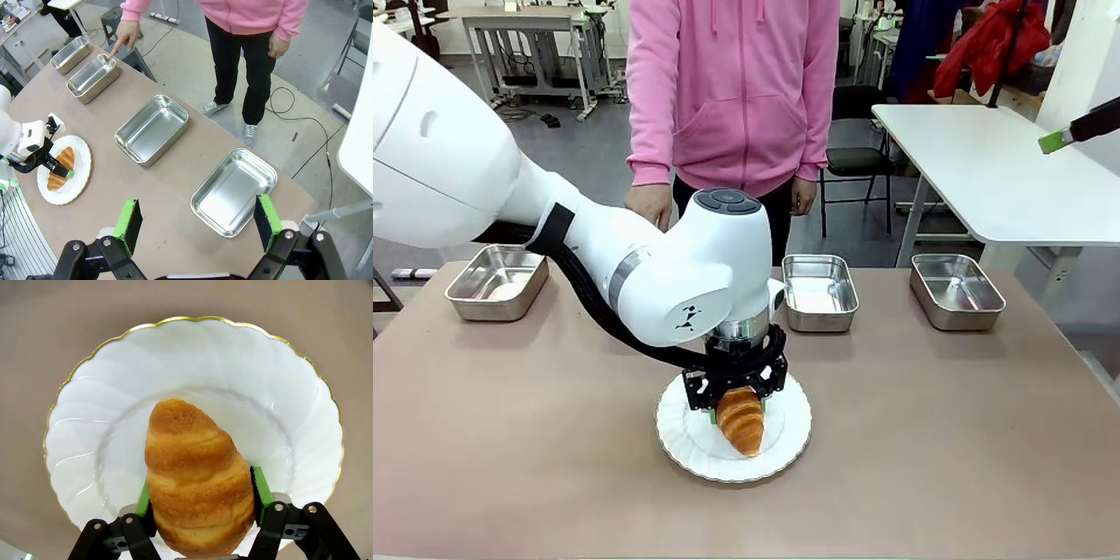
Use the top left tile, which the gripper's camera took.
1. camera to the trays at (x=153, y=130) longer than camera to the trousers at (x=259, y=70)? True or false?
false
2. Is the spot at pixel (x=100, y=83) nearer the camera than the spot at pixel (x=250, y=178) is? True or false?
false
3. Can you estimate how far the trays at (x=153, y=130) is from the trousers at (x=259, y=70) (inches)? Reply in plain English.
26 in
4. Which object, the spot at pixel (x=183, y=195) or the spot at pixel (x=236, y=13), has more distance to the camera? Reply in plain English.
I'd go with the spot at pixel (x=236, y=13).
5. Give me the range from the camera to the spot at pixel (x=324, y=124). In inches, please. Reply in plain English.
It's about 58 in away.
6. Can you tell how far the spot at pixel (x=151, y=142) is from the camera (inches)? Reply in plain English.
Maybe 23 in.
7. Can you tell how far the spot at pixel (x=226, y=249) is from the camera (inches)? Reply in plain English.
17 in from the camera.
